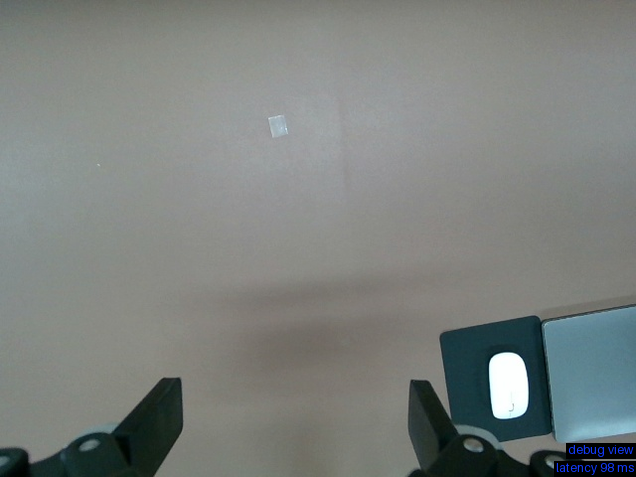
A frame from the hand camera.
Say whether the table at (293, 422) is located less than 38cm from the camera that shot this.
nope
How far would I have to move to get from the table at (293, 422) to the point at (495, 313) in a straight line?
37.2cm
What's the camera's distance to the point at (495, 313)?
60.9cm
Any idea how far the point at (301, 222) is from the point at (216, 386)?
30.2cm
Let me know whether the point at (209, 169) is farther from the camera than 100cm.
nope
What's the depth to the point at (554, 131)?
57.5cm
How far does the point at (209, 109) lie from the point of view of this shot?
57.2cm
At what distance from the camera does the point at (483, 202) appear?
58.9cm
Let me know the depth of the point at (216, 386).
62.4cm
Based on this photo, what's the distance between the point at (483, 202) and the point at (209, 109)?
43.8cm
